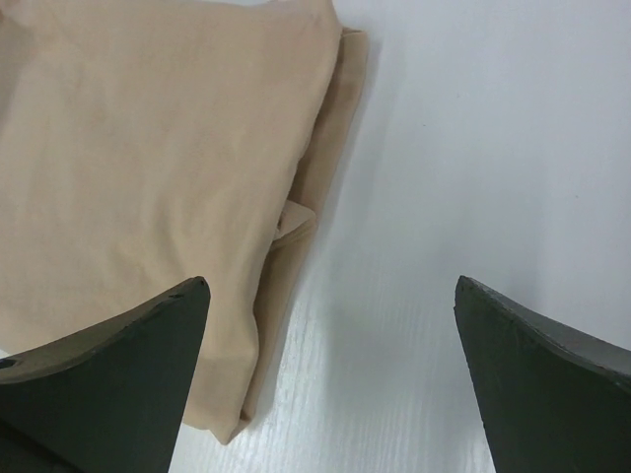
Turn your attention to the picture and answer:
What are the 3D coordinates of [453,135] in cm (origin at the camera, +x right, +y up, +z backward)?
(7.2, 5.3, -21.8)

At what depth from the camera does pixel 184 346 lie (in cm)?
12.8

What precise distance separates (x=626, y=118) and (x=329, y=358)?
0.607 ft

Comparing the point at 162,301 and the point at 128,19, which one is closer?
the point at 162,301

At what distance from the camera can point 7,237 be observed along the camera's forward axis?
264 mm

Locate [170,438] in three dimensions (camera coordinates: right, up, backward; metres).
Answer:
(-0.040, -0.055, -0.118)

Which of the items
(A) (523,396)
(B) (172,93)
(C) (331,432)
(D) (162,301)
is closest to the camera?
(A) (523,396)

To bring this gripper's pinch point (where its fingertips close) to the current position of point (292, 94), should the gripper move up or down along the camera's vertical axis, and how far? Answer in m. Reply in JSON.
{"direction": "up", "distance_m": 0.094}

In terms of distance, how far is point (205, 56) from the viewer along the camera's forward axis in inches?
9.94

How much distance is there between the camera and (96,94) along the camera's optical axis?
264 mm

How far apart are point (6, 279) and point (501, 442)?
28.4 centimetres

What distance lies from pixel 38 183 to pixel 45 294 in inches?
2.65

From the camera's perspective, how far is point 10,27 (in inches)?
11.58

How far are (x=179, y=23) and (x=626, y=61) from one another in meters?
0.247

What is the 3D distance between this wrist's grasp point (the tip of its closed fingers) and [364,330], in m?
0.067

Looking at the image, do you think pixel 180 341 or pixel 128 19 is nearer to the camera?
pixel 180 341

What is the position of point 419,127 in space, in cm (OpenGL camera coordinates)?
(5.5, 5.8, -22.4)

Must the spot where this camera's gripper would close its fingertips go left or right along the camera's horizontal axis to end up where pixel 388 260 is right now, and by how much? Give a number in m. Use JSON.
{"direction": "right", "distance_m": 0.031}

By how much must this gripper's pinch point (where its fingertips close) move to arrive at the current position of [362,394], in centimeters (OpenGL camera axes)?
(1.7, -5.7, -5.1)

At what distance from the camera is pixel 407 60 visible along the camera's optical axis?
235 millimetres

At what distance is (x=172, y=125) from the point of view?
24.7 cm

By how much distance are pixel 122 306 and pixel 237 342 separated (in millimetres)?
74

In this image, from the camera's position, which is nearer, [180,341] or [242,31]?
[180,341]

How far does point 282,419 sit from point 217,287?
0.073m

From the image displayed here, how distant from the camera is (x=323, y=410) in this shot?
0.665 feet

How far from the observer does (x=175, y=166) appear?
24.2 centimetres

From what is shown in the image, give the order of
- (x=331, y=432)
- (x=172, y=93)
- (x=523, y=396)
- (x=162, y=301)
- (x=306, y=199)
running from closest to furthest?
(x=523, y=396) → (x=162, y=301) → (x=331, y=432) → (x=306, y=199) → (x=172, y=93)
